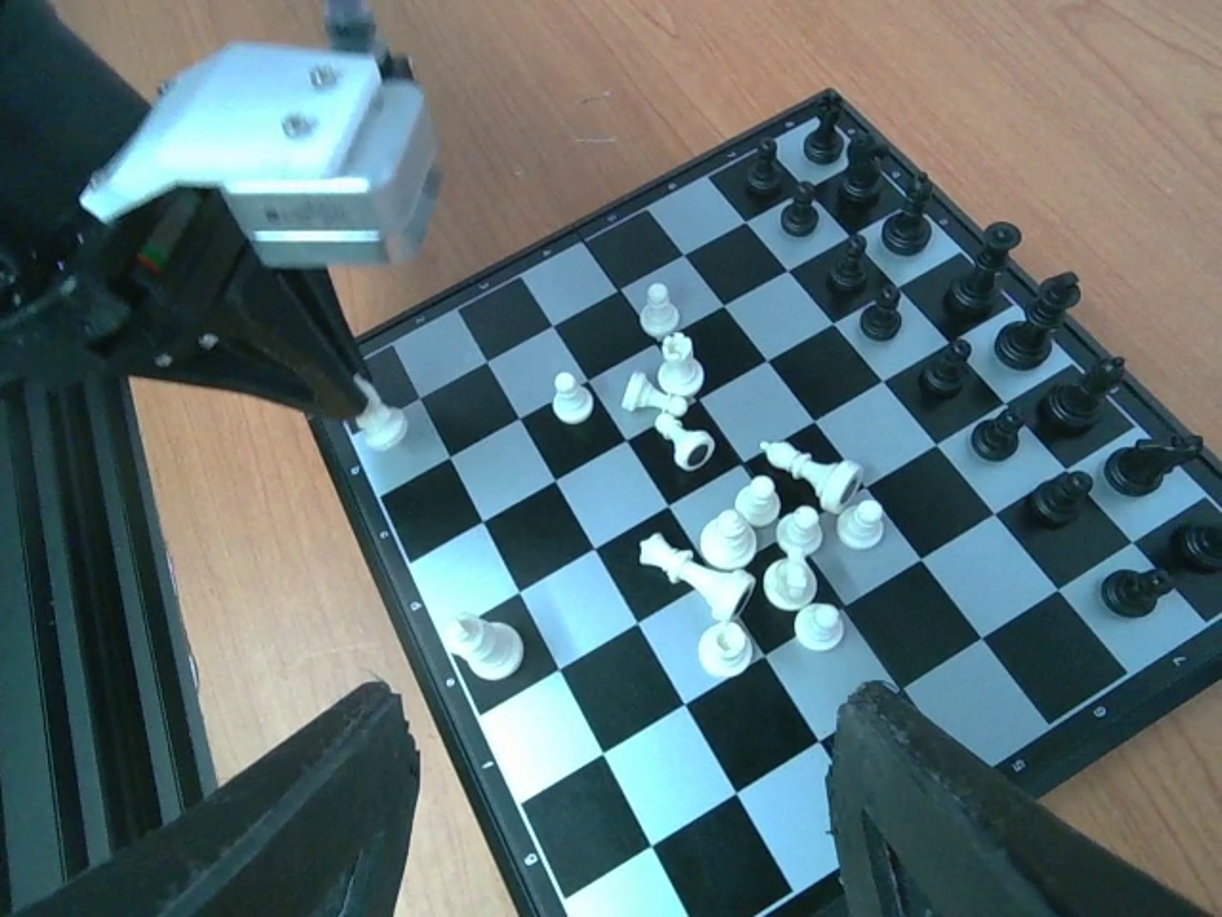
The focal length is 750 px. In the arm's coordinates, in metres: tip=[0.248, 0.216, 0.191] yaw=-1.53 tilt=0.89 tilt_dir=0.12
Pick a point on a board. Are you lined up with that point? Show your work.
Board: at (638, 784)
Where the gripper would land if lowered vertically: (671, 771)
Offset right in the image ~ -0.010 m
Offset up in the image ~ -0.005 m
Image right, in the arm's axes = (cos(yaw), sin(yaw)) = (cos(-1.53), sin(-1.53)) = (0.041, -0.999)
Image up, in the arm's axes = (-sin(yaw), cos(yaw)) = (0.999, 0.041)
Move = offset right * image right + offset up * image up = -0.010 * (0.041, -0.999) + (-0.005) * (0.999, 0.041) = (-0.005, 0.010) m
Goal = tip + move = (0.248, 0.216) + (-0.005, 0.010) = (0.243, 0.226) m
Length of the move = sqrt((-0.005)**2 + 0.010**2) = 0.011 m
Lined up (within 0.02 m)? 0.011 < 0.02, so yes
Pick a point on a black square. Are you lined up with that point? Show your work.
Black square: at (1045, 648)
Where the gripper would land if lowered vertically: (671, 771)
Offset right in the image ~ 0.124 m
Offset up in the image ~ 0.037 m
Image right, in the arm's axes = (cos(yaw), sin(yaw)) = (cos(-1.53), sin(-1.53)) = (0.041, -0.999)
Image up, in the arm's axes = (-sin(yaw), cos(yaw)) = (0.999, 0.041)
Move = offset right * image right + offset up * image up = 0.124 * (0.041, -0.999) + 0.037 * (0.999, 0.041) = (0.042, -0.122) m
Goal = tip + move = (0.248, 0.216) + (0.042, -0.122) = (0.290, 0.094) m
Length of the move = sqrt(0.042**2 + (-0.122)**2) = 0.129 m
Lined up (within 0.02 m)? 0.129 >= 0.02, so no
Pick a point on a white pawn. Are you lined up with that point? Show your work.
White pawn: at (680, 373)
Where the gripper would land if lowered vertically: (671, 771)
Offset right in the image ~ 0.008 m
Offset up in the image ~ 0.140 m
Image right, in the arm's axes = (cos(yaw), sin(yaw)) = (cos(-1.53), sin(-1.53)) = (0.041, -0.999)
Image up, in the arm's axes = (-sin(yaw), cos(yaw)) = (0.999, 0.041)
Move = offset right * image right + offset up * image up = 0.008 * (0.041, -0.999) + 0.140 * (0.999, 0.041) = (0.140, -0.002) m
Goal = tip + move = (0.248, 0.216) + (0.140, -0.002) = (0.388, 0.214) m
Length of the move = sqrt(0.140**2 + (-0.002)**2) = 0.140 m
Lined up (within 0.02 m)? 0.140 >= 0.02, so no
